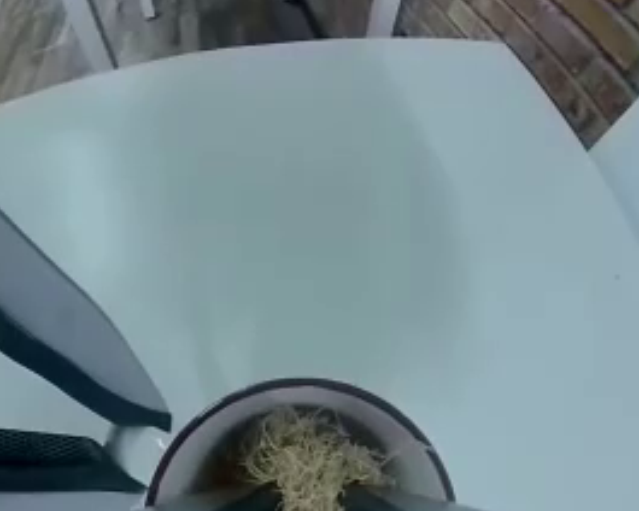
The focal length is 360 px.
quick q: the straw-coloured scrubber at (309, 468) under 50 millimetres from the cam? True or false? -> False.
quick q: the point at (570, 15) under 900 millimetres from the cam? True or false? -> True.
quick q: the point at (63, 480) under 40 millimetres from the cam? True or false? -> False.
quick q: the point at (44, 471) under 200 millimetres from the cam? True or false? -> True.
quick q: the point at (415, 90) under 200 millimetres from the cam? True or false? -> False.
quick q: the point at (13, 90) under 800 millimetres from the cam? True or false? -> False.
